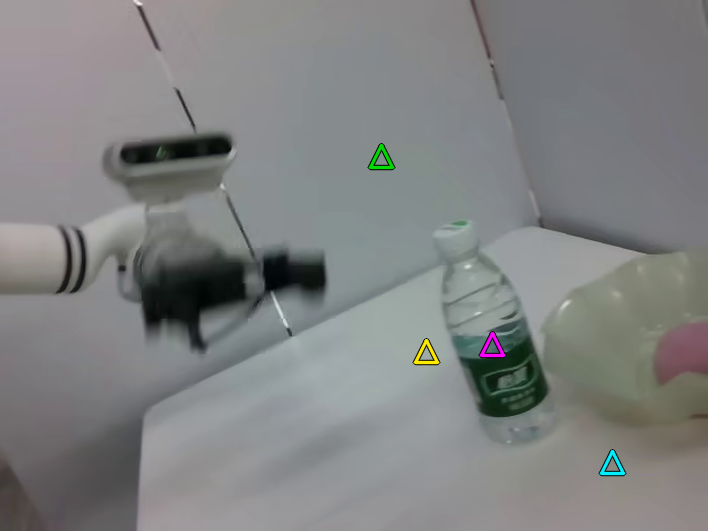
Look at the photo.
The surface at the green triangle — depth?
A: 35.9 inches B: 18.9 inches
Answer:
A
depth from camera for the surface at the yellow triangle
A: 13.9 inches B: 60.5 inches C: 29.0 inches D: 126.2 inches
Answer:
C
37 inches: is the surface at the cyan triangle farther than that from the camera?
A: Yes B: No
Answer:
B
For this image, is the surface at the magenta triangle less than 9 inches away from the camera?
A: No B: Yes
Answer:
A
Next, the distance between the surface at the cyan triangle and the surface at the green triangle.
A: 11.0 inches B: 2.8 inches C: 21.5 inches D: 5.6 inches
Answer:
C
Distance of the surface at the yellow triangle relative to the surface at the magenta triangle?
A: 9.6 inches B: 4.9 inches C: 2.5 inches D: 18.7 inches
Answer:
A
